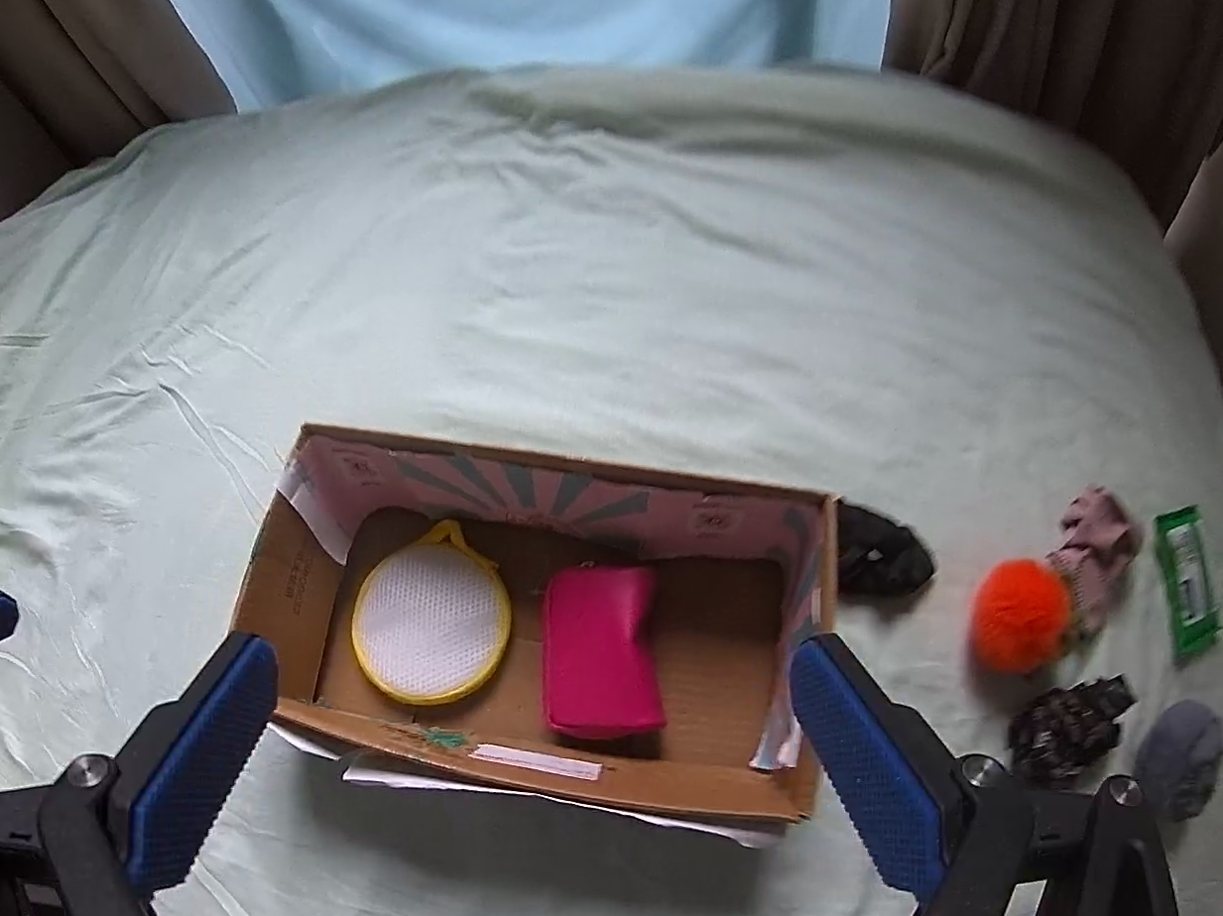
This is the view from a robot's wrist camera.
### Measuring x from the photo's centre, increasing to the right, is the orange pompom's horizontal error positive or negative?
positive

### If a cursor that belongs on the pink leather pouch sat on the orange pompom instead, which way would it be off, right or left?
right

